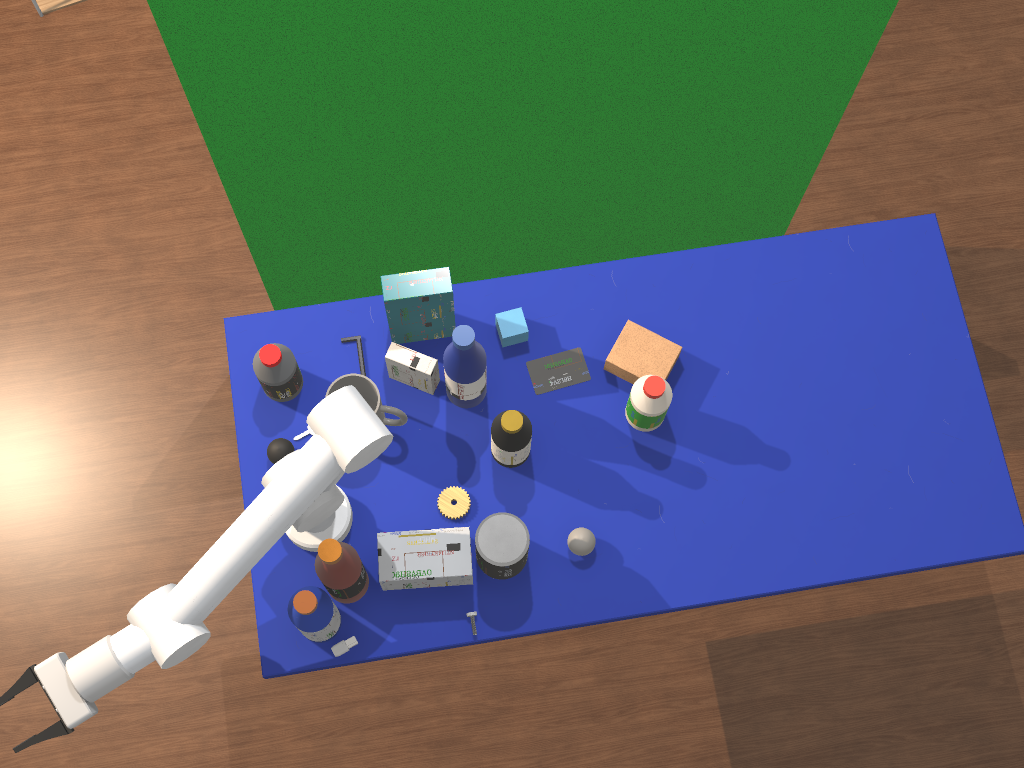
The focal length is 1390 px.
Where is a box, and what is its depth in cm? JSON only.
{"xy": [641, 354], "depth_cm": 202.7}
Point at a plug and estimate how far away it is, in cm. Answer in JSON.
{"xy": [344, 646], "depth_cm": 192.0}
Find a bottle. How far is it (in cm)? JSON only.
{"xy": [341, 571], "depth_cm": 179.3}
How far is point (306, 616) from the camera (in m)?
1.79
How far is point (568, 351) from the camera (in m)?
2.07
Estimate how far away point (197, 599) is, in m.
1.78
